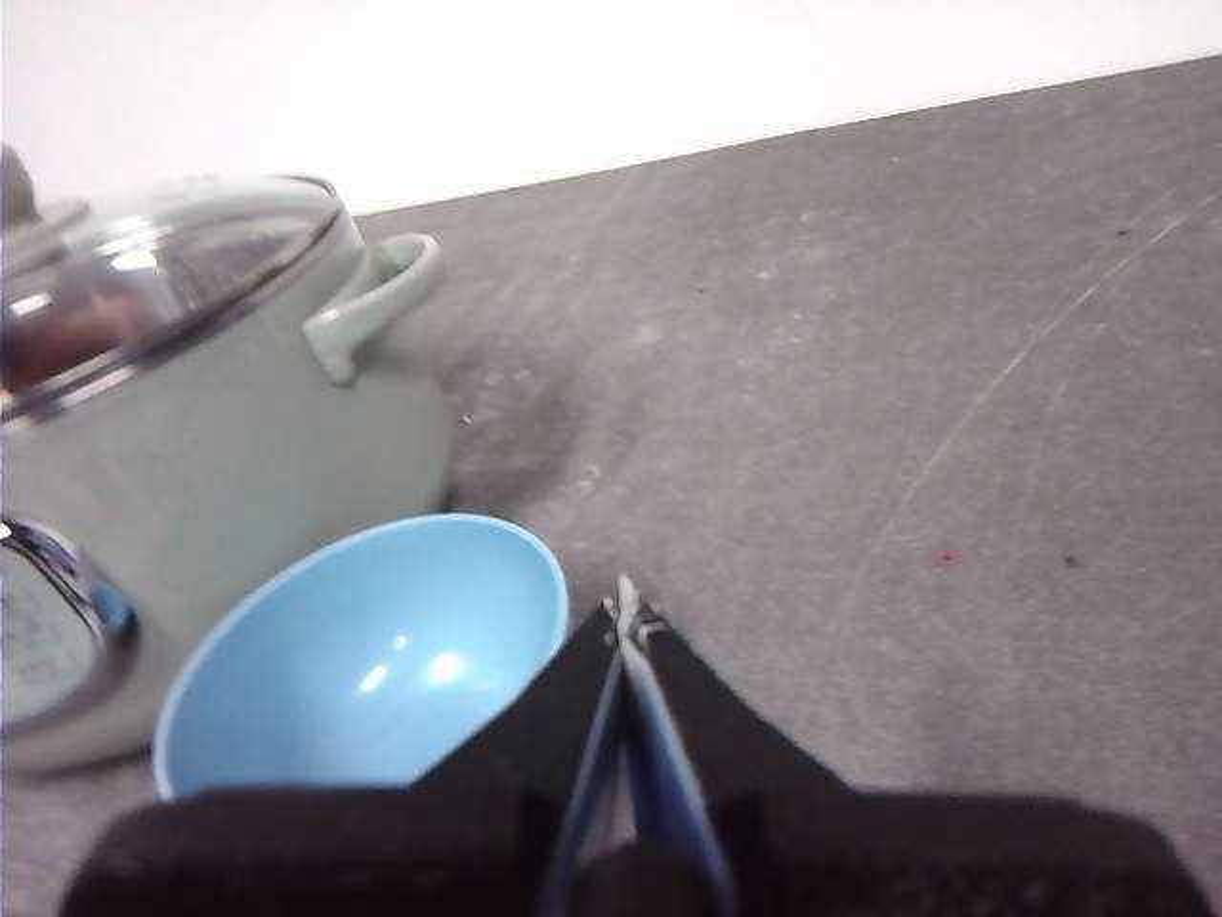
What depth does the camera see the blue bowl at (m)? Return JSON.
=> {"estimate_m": 0.296}
